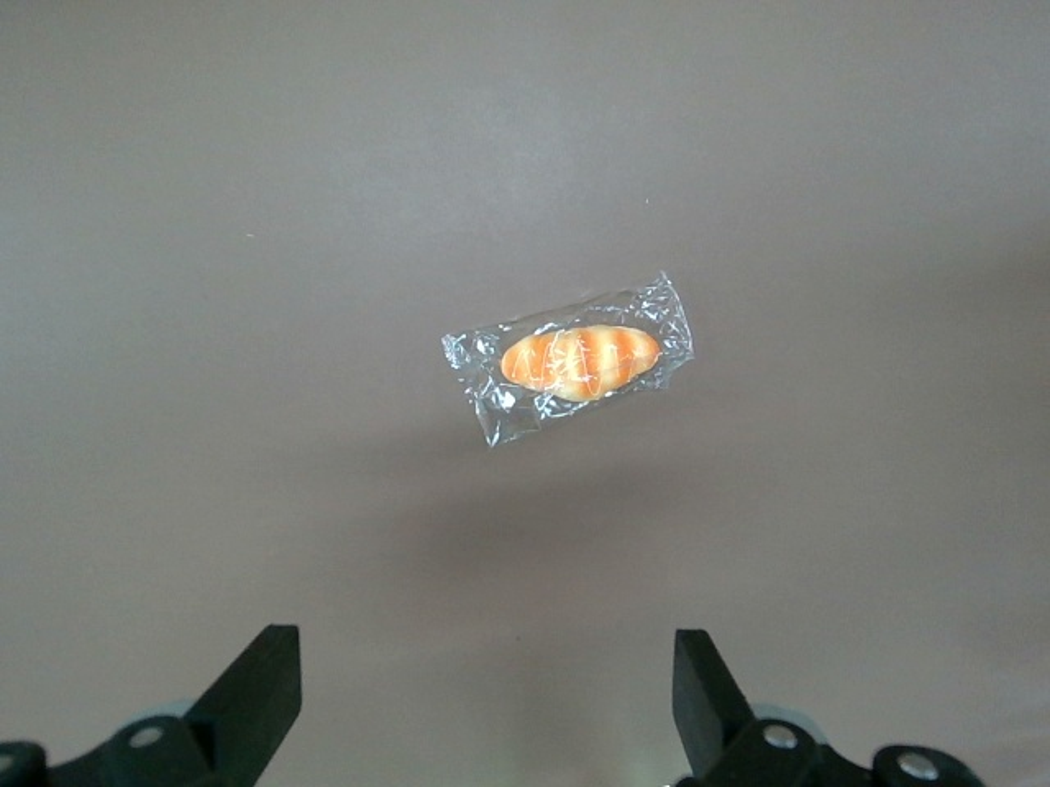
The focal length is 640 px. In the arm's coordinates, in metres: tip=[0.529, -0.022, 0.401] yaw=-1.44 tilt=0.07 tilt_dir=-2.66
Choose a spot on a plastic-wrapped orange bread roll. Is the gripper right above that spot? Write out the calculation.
Plastic-wrapped orange bread roll: at (578, 364)
Spot straight below the gripper: (502, 358)
Offset right in the image ≈ 0.064 m
Offset up in the image ≈ -0.003 m
Image right, in the arm's axes = (cos(yaw), sin(yaw)) = (cos(-1.44), sin(-1.44)) = (0.130, -0.991)
Image up, in the arm's axes = (-sin(yaw), cos(yaw)) = (0.991, 0.130)
Move = offset right × image right + offset up × image up = 0.064 × (0.130, -0.991) + (-0.003) × (0.991, 0.130) = (0.005, -0.064) m
Target = tip + move = (0.529, -0.022) + (0.005, -0.064) = (0.534, -0.086) m
Length of the move = √(0.005² + (-0.064)²) = 0.064 m
Lined up (within 0.02 m)? 0.064 ≥ 0.02, so no
